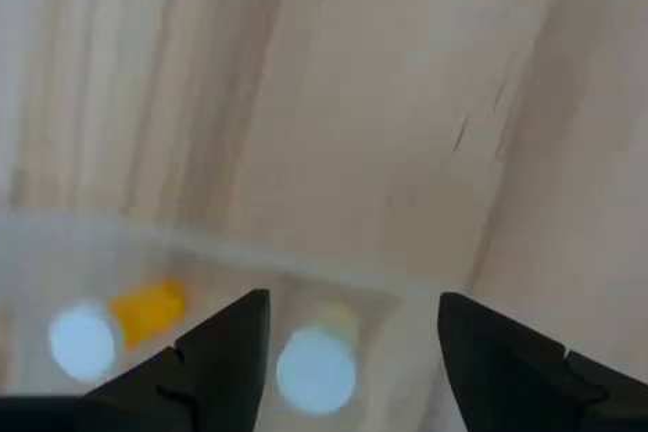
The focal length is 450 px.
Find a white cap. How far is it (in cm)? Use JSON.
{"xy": [315, 361], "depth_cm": 14.2}
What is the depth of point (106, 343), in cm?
15.2
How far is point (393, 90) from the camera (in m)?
0.192
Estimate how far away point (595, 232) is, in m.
0.191
